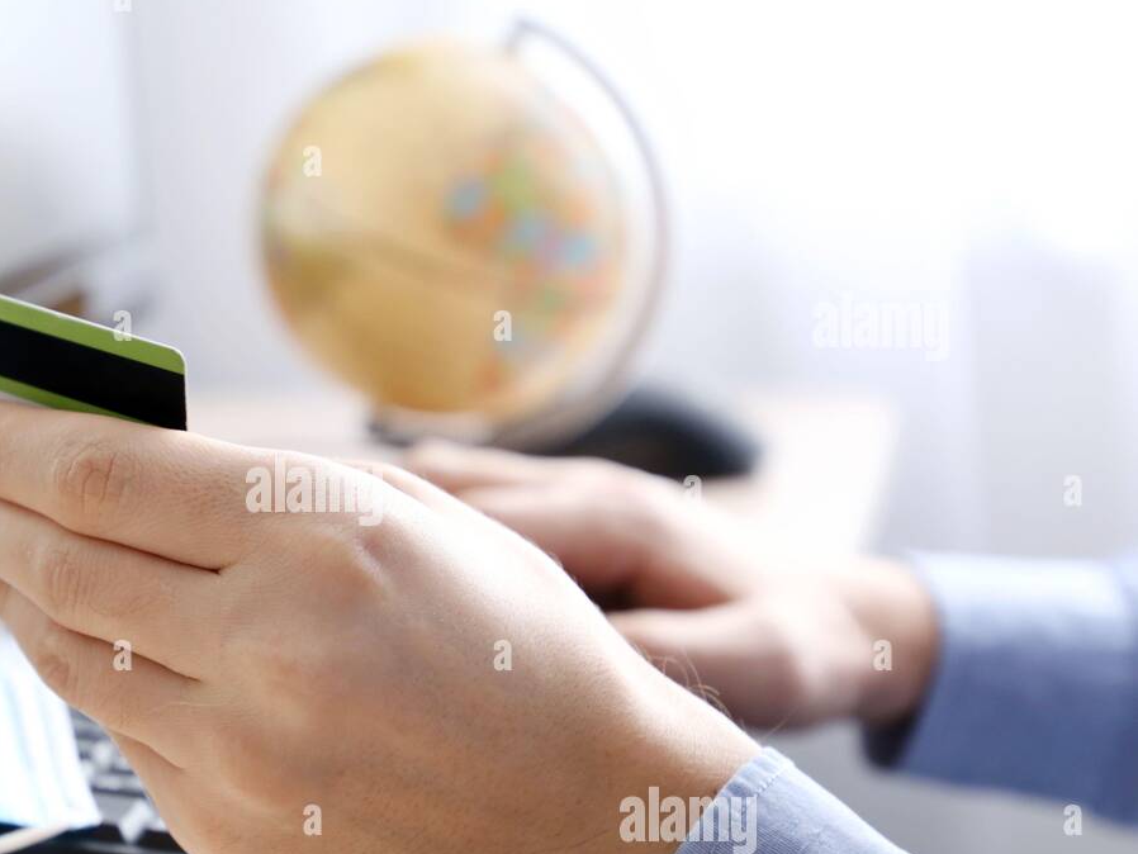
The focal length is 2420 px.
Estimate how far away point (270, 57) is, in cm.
160.5
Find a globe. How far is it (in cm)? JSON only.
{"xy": [451, 232], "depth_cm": 114.1}
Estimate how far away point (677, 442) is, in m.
1.275
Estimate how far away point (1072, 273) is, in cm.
151.4
